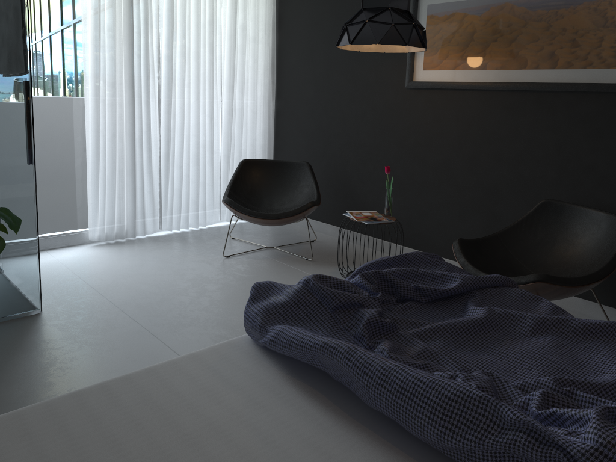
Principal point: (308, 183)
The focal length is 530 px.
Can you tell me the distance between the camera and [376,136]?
4.33 metres

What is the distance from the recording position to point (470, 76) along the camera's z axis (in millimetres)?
3650

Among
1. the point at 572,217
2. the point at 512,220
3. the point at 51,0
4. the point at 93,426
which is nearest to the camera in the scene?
the point at 93,426

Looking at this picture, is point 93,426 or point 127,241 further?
point 127,241

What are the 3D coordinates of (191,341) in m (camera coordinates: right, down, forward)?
(-0.59, 0.80, 2.69)

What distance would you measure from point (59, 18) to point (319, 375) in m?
3.53

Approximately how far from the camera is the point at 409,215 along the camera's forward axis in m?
4.14

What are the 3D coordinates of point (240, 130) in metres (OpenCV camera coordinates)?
(-0.63, -0.50, 5.01)

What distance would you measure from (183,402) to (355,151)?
10.8 feet

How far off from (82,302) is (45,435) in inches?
78.6

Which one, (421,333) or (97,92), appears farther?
(97,92)

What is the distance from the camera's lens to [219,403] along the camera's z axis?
4.64 ft

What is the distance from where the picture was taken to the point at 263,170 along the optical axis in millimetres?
4600

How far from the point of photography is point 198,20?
4.54m

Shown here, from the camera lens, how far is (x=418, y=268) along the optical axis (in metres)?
2.08

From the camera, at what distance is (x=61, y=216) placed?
418 centimetres

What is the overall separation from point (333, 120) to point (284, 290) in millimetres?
3055

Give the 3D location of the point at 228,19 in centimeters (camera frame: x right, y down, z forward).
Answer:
(-72, -148, 481)

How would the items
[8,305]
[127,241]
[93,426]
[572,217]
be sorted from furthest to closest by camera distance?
[127,241], [572,217], [8,305], [93,426]

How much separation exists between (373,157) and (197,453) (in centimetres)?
335

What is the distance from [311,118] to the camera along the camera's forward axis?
4.89 metres

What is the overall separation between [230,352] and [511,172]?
2473mm

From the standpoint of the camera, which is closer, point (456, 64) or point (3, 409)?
point (3, 409)
